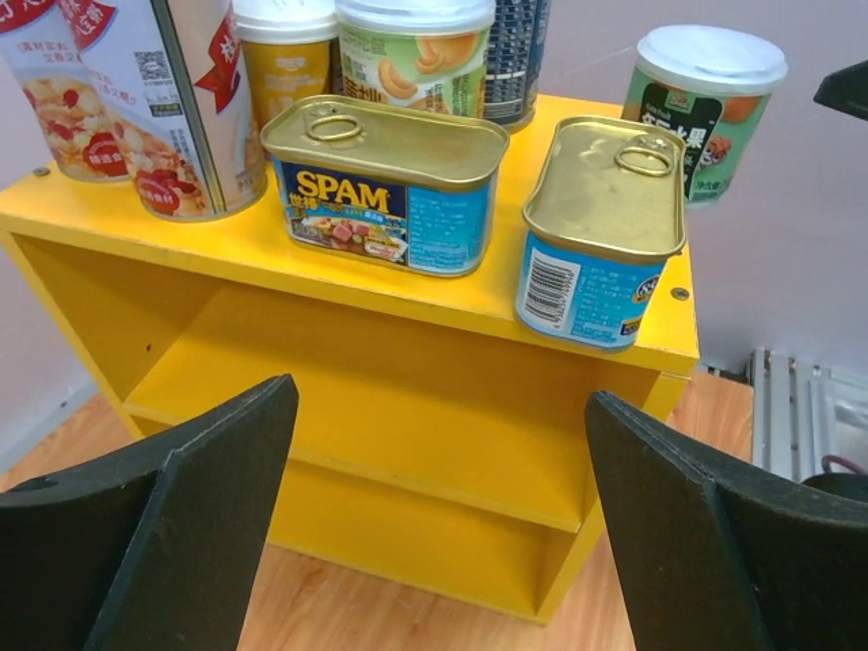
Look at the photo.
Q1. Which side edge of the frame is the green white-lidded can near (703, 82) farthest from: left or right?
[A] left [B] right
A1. [A]

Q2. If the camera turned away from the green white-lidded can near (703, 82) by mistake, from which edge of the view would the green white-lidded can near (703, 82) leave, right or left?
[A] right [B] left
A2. [A]

